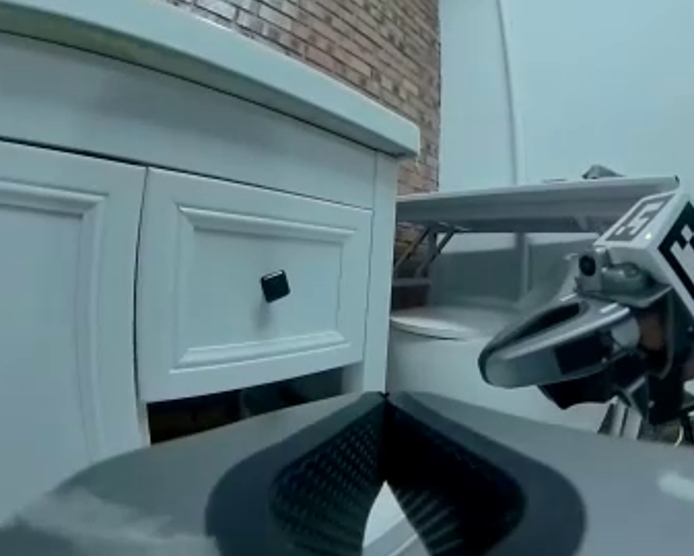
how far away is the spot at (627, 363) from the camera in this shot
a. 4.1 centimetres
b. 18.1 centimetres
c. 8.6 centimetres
b
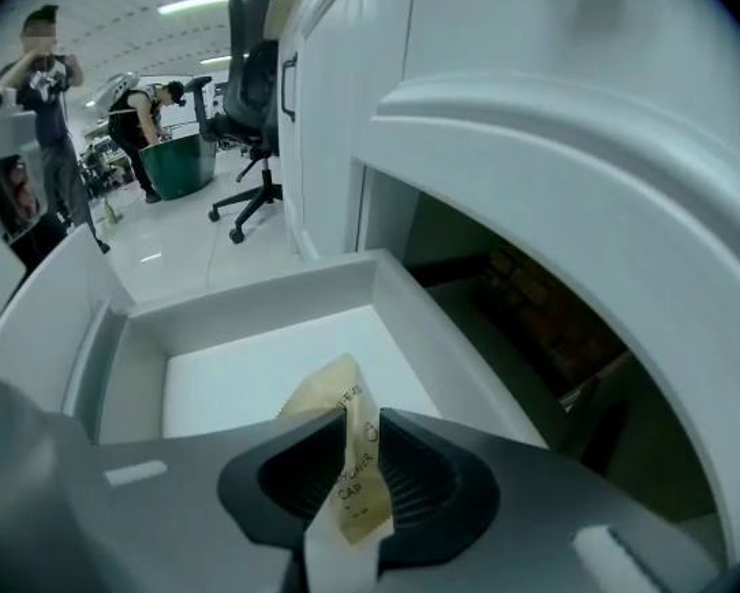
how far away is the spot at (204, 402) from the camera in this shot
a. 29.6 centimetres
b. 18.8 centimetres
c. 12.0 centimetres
c
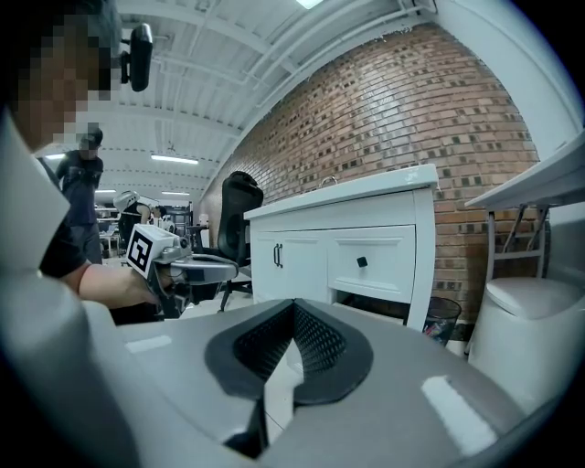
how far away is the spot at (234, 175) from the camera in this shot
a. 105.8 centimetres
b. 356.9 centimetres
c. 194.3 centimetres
a
